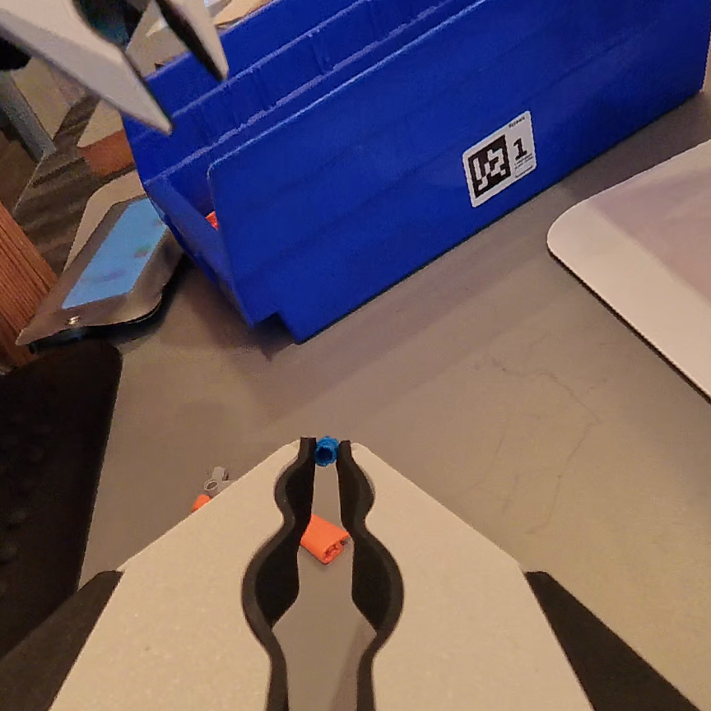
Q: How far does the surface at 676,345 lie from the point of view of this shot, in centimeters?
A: 26.9 cm
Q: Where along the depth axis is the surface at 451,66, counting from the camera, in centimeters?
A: 32.9 cm
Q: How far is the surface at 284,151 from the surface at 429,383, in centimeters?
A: 11.6 cm
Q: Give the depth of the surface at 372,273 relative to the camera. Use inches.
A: 14.3 in
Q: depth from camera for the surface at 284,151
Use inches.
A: 12.1 in
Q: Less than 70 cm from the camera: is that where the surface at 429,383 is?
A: yes
